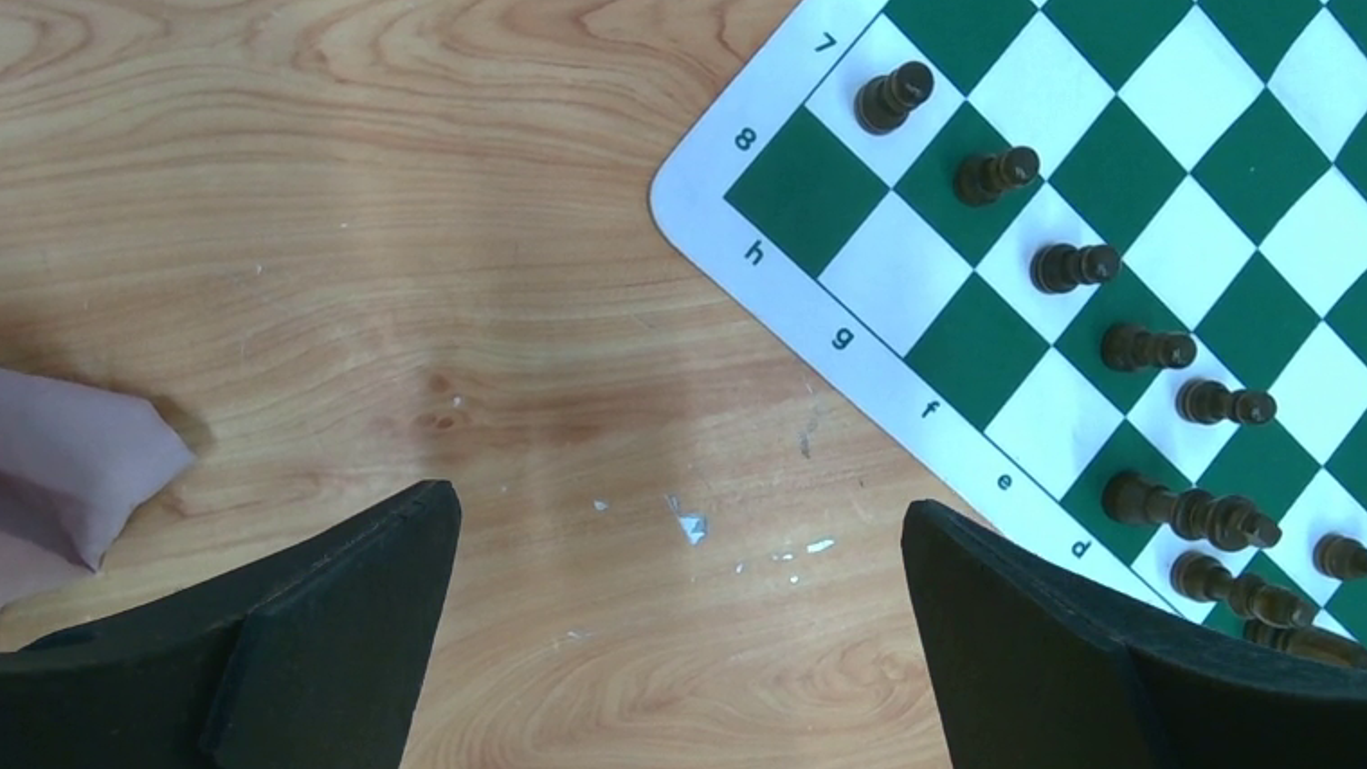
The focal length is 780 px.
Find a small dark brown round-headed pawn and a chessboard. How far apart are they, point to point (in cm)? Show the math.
Small dark brown round-headed pawn: pixel (1135, 350), depth ~ 24.5 cm
Chessboard: pixel (1209, 98), depth ~ 25.4 cm
Gap across the image ~ 9.0 cm
Depth gap = 25.4 - 24.5 = 0.9 cm
Distance = sqrt(gap across the image**2 + depth gap**2) = sqrt(9.0**2 + 0.9**2) = 9.0 cm
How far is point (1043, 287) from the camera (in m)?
0.250
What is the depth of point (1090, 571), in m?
0.264
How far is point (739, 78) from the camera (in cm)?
22.7
